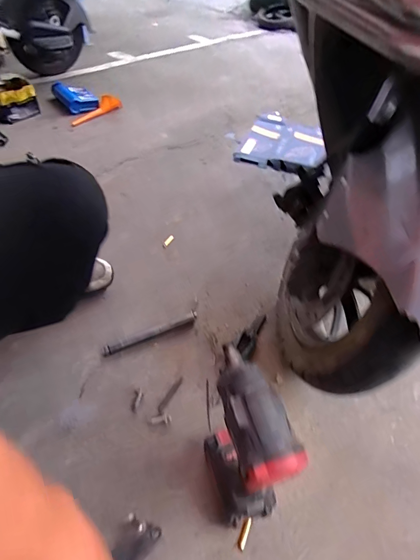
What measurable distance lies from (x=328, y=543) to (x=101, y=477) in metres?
0.332

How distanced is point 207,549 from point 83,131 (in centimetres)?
128.3

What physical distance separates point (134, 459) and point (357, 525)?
0.336m

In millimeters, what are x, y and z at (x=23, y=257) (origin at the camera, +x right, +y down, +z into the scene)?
(-203, -24, 377)

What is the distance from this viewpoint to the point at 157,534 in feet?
1.505

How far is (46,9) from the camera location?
1258 millimetres

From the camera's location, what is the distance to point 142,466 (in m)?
0.535

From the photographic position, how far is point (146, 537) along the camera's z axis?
1.502ft

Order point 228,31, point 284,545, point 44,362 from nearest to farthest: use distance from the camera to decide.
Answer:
point 284,545 → point 44,362 → point 228,31

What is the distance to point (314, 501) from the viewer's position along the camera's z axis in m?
0.503

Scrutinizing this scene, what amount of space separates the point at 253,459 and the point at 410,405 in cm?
41.6

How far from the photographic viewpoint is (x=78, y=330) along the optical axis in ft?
2.239

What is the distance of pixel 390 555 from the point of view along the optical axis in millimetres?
474

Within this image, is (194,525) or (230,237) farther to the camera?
(230,237)

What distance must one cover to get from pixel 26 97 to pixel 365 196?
4.167ft

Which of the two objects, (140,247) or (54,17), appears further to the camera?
(54,17)

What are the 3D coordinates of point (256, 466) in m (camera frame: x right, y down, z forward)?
(0.044, 0.174, 0.324)

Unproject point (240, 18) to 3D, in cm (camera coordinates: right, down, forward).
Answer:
(20.0, -171.9, 227.7)

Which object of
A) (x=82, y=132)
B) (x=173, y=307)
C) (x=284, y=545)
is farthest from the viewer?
(x=82, y=132)

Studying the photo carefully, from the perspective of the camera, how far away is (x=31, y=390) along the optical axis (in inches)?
23.14

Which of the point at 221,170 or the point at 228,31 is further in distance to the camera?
the point at 228,31

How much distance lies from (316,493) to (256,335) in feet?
0.927

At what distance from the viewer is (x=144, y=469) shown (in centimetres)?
53.3
